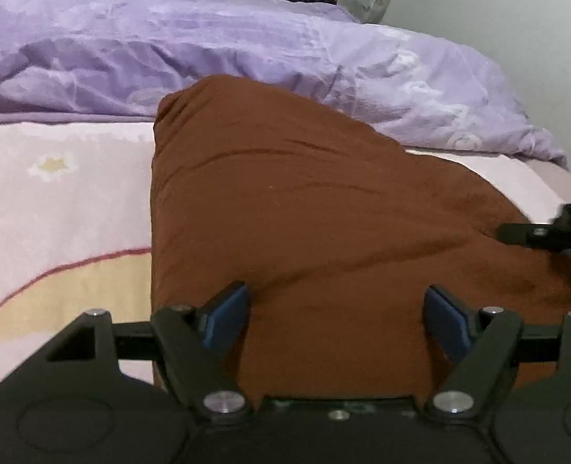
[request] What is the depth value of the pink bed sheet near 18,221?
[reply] About 27.0 centimeters.
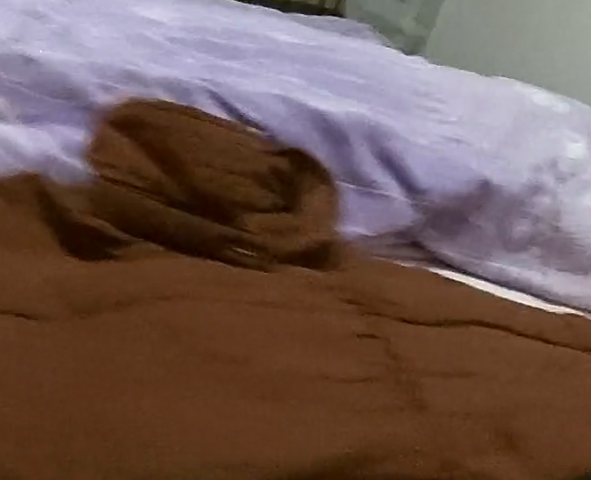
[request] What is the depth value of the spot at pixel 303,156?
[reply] About 39.3 centimeters.
